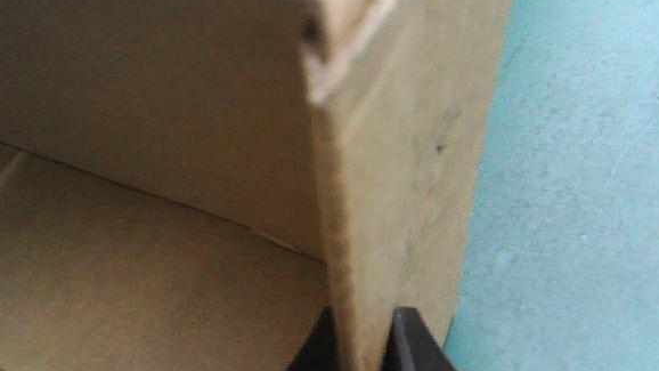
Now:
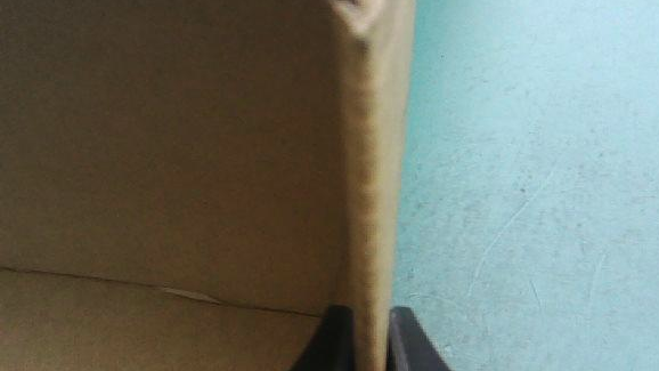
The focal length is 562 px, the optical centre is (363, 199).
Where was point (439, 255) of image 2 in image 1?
[574, 155]
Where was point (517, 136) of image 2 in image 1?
[655, 48]
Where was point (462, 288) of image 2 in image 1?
[597, 185]
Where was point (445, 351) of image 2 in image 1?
[581, 238]
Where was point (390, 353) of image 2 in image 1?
on the gripper
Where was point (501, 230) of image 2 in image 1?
[637, 134]
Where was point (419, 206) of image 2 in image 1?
[553, 111]
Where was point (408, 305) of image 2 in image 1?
[544, 198]
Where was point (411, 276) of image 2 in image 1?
[546, 173]
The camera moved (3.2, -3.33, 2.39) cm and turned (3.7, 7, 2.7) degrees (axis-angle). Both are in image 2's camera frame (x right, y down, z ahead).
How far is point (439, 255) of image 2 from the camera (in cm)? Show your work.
Match in image 1: (574, 155)
Lens distortion: small
Without the rotation = (574, 155) rotated by (-3.7, -7, -2.7) degrees = (497, 184)
Disparity in y = 184 − 255 = -71 px
Pixels from centre = 184 − 199 = -15 px
Depth = (focal length × move down − pixels from centre × move ahead) / disparity = (562 × (-3.33) − (-15) × 2.39) / (-71) = (-1871.46 − (-35.85)) / (-71) = -1835.61 / (-71) = 25.9 cm
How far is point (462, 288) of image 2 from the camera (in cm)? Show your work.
Match in image 1: (597, 185)
Lens distortion: small
Without the rotation = (597, 185) rotated by (-3.7, -7, -2.7) degrees = (520, 212)
Disparity in y = 212 − 288 = -76 px
Pixels from centre = 212 − 199 = 13 px
Depth = (focal length × move down − pixels from centre × move ahead) / disparity = (562 × (-3.33) − 13 × 2.39) / (-76) = (-1871.46 − 31.07) / (-76) = -1902.53 / (-76) = 25.0 cm
